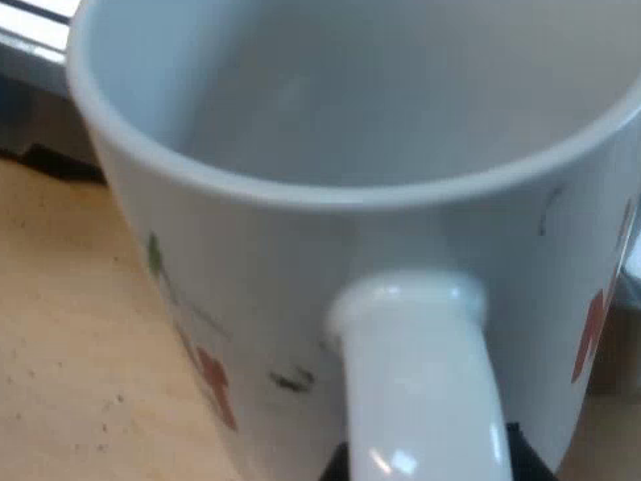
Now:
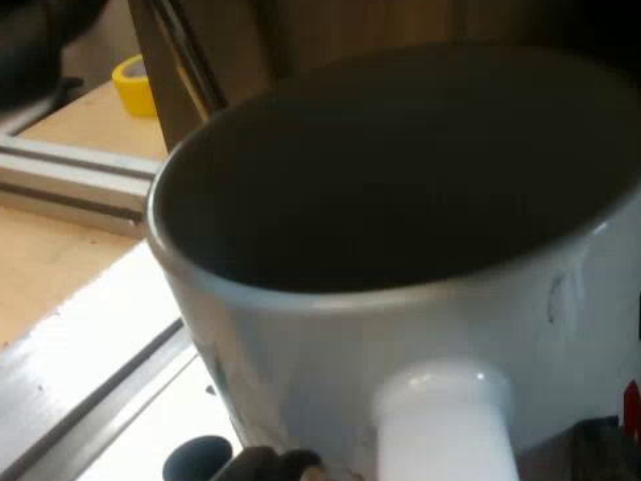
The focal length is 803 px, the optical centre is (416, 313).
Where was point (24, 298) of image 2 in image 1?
out of view
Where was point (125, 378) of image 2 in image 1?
out of view
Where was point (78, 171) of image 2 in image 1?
out of view
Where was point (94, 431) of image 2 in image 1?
out of view
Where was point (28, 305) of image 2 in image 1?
out of view
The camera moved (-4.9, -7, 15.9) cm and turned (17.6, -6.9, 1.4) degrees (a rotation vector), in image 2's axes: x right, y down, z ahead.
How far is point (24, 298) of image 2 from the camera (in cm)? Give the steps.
Match in image 1: out of view, so can't triangulate
Depth by eye ≈ 40.1 cm
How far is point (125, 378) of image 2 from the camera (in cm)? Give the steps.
Match in image 1: out of view, so can't triangulate
Depth by eye ≈ 26.3 cm
